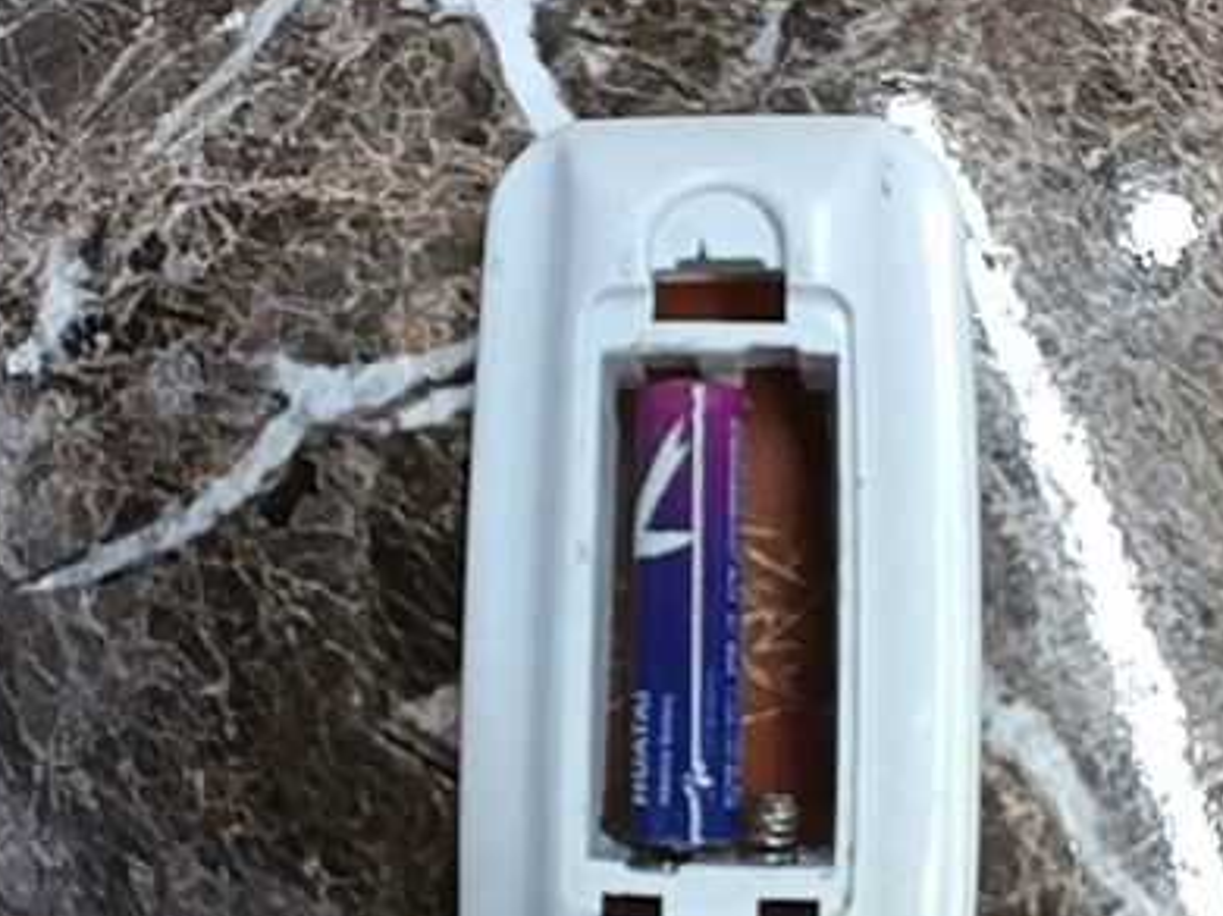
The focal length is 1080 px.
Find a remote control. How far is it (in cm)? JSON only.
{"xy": [534, 654], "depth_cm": 9.5}
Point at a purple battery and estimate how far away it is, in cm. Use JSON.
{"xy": [682, 607], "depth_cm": 9.5}
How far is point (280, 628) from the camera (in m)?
0.12
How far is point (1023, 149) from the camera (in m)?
0.12
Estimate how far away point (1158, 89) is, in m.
0.12
